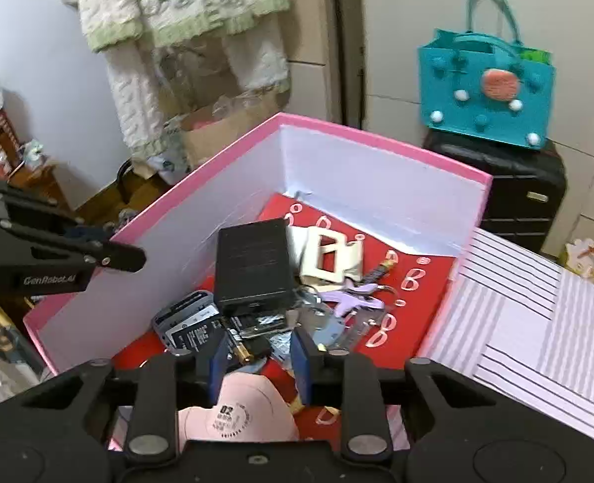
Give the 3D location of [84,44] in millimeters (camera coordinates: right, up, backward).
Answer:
(-803, 787, -1125)

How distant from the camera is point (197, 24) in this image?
0.781m

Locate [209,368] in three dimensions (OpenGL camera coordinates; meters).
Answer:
(-0.023, -0.034, -0.094)

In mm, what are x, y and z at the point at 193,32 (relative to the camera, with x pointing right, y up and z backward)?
(-242, 521, -788)

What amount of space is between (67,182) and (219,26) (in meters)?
0.942

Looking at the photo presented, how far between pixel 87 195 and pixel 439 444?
168.1 centimetres

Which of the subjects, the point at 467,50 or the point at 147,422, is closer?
the point at 147,422

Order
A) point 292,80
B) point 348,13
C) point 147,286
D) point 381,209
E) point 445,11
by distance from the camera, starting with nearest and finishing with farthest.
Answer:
1. point 147,286
2. point 381,209
3. point 445,11
4. point 348,13
5. point 292,80

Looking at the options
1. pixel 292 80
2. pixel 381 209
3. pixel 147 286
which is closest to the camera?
pixel 147 286

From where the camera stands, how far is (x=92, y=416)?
0.203 ft

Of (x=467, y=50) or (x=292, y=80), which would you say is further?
(x=292, y=80)

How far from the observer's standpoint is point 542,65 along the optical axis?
0.568 meters

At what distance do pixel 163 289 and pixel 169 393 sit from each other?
0.235 meters

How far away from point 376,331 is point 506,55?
0.671 m

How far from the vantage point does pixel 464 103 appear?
711 millimetres

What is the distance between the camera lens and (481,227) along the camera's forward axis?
32.67 inches

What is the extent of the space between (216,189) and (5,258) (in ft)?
0.654

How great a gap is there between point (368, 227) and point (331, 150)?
8.2 centimetres

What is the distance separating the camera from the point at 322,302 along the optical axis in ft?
0.958

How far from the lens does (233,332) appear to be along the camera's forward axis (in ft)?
0.861

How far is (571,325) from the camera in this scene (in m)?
0.280

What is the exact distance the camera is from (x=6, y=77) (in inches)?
35.62

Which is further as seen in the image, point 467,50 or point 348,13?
point 348,13
